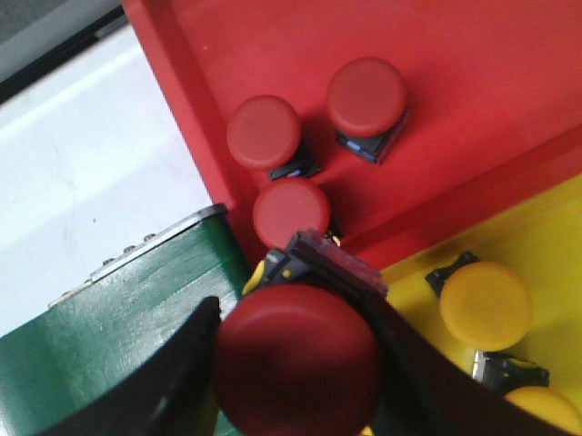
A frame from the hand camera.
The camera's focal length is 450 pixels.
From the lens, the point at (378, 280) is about 11.9 cm away.
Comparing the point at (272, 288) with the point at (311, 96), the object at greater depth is the point at (311, 96).
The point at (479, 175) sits 26.8 cm from the camera.
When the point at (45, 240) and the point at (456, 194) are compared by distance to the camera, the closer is the point at (456, 194).
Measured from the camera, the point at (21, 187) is 34.0 cm away.
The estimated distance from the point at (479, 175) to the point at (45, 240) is 30.3 cm.
